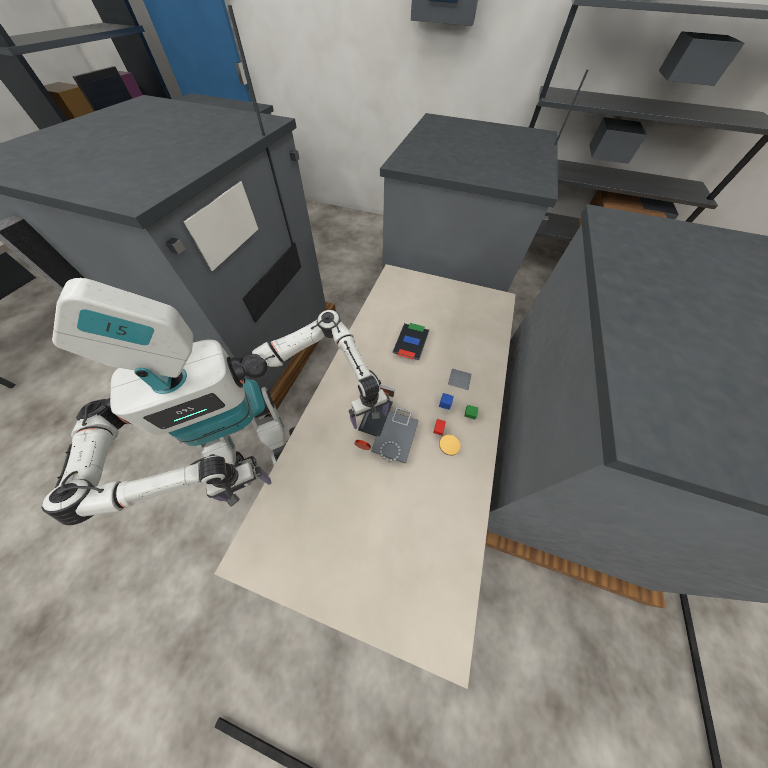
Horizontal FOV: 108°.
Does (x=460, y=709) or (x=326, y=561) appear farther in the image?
(x=460, y=709)

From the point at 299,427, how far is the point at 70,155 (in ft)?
4.87

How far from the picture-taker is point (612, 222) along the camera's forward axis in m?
1.08

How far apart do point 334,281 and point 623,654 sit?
3.39m

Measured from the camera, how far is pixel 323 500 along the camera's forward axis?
105.1cm

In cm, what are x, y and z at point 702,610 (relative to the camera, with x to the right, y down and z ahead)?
(175.2, 124.6, 152.6)

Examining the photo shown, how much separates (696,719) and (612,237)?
2.23 m

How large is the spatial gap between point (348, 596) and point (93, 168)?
1871 mm

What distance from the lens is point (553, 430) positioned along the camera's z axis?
0.91 meters

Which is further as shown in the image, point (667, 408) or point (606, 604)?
point (606, 604)

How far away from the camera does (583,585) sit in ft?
5.16

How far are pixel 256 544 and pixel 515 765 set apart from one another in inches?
60.32

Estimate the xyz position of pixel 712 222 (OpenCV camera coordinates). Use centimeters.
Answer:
(321.9, -158.3, 271.8)

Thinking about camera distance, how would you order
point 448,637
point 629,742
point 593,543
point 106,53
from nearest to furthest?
1. point 448,637
2. point 593,543
3. point 629,742
4. point 106,53

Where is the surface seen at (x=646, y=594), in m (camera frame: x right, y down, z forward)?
(1.382, 1.108, 1.460)

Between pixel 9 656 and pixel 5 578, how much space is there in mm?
396

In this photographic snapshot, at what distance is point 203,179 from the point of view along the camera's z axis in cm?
110.0

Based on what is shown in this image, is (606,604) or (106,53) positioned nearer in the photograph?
(606,604)

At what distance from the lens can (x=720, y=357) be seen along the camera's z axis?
72.3 cm

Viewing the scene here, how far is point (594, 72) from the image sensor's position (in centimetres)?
223.5

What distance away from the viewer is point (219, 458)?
770 millimetres

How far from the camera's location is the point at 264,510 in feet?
3.37

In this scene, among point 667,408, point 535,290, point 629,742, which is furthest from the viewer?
point 535,290
